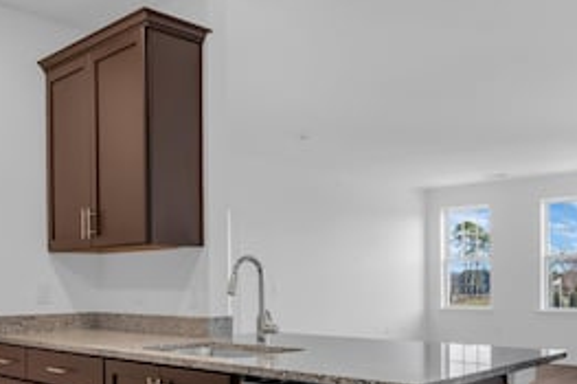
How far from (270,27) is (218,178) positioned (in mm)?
1169

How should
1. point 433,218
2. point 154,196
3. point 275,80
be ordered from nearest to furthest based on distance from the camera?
point 154,196 < point 275,80 < point 433,218

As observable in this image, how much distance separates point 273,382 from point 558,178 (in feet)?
25.8

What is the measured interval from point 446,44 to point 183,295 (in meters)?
2.33

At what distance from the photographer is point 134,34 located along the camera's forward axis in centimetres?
327

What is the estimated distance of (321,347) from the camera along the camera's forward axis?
263 cm

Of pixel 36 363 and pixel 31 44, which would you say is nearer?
pixel 36 363

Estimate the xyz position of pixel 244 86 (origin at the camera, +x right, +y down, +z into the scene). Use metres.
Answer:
(-0.32, -0.79, 5.29)

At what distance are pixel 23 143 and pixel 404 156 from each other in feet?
16.4

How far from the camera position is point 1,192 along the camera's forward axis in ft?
12.3

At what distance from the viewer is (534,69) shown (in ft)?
15.2

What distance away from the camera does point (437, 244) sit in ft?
33.8

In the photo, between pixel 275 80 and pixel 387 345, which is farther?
pixel 275 80

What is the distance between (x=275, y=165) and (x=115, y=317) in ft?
15.2

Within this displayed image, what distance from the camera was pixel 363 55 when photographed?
4.51 meters

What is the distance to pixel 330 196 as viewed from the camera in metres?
8.92

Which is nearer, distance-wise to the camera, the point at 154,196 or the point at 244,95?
the point at 154,196

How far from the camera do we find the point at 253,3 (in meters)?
3.73

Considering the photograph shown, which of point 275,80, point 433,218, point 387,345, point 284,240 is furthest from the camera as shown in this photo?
point 433,218

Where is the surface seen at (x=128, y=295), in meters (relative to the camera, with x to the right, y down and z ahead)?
(-0.92, 0.62, 3.82)

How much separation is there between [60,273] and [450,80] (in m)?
3.09

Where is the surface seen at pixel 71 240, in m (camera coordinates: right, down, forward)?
(-1.18, 0.29, 3.67)

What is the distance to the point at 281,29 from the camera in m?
4.10
